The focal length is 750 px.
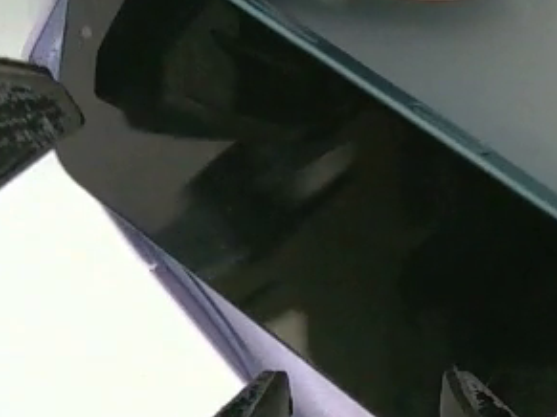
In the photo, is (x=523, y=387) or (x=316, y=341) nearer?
(x=523, y=387)

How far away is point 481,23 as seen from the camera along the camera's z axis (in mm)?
152

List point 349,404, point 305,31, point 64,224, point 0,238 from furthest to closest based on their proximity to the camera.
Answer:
point 0,238, point 64,224, point 349,404, point 305,31

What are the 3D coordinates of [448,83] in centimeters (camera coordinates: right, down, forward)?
(3.6, -2.6, 15.9)

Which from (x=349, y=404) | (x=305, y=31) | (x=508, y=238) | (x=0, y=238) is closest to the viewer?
(x=508, y=238)

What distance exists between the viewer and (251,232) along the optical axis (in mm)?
178

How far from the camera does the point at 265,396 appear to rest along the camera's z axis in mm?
120

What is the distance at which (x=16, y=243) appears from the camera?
0.276m

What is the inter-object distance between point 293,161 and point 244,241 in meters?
0.026

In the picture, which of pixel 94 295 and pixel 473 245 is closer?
pixel 473 245

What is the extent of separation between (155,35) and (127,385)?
0.432 ft

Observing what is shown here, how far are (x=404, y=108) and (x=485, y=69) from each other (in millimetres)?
20

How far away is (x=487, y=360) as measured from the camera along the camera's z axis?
14.8 centimetres

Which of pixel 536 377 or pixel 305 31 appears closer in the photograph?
pixel 536 377

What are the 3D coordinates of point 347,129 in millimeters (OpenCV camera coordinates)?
(14, -16, 156)

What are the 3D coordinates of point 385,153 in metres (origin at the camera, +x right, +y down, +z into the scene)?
(0.022, -0.011, 0.152)

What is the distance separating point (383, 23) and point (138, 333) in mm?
135

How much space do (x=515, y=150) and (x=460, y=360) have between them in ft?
0.149

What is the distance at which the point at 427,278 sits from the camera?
6.00 inches

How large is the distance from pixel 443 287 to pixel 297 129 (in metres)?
0.046

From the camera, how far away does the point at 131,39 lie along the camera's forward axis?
18.5cm

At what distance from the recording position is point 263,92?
6.53 inches

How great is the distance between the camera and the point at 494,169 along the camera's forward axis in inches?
5.54
